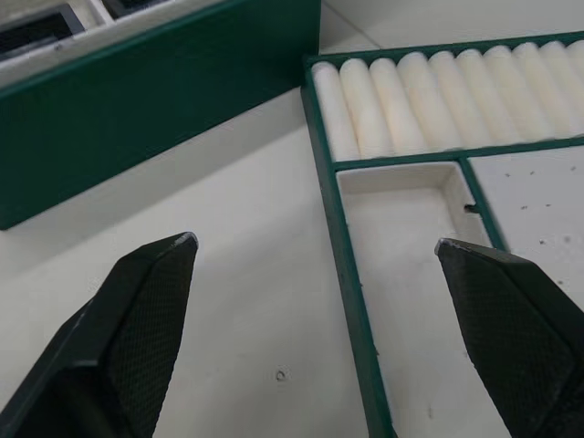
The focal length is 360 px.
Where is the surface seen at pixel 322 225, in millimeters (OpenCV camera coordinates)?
(13, 3, 153)

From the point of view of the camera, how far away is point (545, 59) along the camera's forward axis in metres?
0.17

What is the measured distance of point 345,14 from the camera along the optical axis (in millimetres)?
218

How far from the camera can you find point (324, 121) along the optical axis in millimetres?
154

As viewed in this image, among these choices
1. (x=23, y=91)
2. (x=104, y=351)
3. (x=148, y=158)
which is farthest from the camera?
(x=148, y=158)

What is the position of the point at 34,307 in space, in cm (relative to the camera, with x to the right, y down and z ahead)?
(-9.8, 3.4, 13.5)

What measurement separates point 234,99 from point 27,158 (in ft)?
0.29

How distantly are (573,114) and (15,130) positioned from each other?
0.23 m

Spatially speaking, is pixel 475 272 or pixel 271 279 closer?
pixel 475 272

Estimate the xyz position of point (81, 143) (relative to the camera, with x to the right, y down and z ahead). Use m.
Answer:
(-0.084, -0.030, 0.141)

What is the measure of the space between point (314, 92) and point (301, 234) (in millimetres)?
64

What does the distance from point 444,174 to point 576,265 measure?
5.6 centimetres

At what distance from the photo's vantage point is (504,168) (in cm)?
14.2

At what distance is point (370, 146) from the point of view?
0.493 ft

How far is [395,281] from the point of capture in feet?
0.46

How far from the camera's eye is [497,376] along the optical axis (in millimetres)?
75

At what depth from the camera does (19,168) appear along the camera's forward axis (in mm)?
134

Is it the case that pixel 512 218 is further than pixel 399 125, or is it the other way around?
pixel 399 125

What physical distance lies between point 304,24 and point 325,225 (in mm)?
92

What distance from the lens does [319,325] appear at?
0.13m

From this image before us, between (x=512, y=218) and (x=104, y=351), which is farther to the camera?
(x=512, y=218)

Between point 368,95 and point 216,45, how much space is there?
0.230 ft

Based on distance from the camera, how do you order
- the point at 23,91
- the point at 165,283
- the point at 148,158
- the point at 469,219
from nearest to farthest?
the point at 165,283 < the point at 23,91 < the point at 469,219 < the point at 148,158
